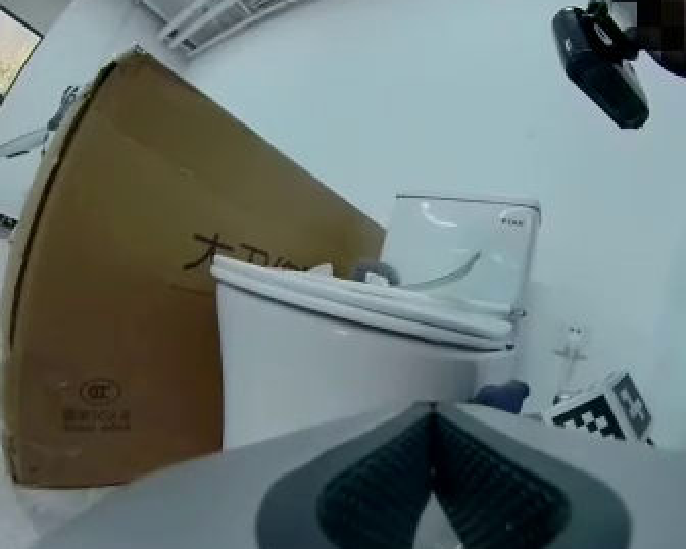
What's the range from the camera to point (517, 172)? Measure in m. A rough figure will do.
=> Its depth is about 0.78 m.
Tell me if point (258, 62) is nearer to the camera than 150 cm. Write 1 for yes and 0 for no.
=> 0
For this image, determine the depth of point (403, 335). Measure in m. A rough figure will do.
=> Close to 0.24 m.
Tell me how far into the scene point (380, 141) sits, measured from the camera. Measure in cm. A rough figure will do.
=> That's 111 cm.
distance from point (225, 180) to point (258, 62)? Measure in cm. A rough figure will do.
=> They're about 207 cm apart.
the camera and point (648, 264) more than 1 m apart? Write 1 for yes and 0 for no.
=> 0
